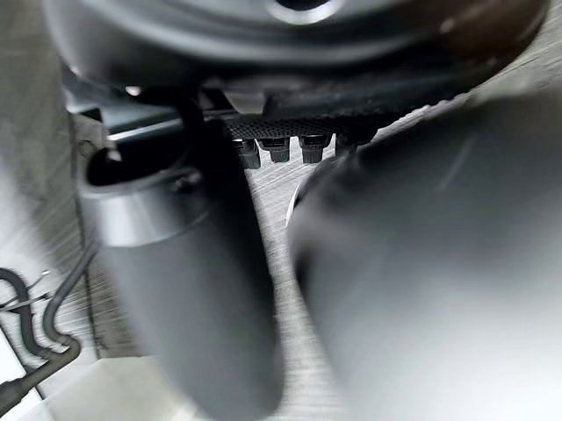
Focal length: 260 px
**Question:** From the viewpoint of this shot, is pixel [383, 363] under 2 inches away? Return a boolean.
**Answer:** False

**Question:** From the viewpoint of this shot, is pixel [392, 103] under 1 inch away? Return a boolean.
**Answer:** False

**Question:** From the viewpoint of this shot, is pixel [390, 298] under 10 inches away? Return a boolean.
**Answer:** True

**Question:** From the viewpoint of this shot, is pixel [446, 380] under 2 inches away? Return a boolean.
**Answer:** False

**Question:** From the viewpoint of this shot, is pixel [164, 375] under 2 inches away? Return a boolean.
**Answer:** False

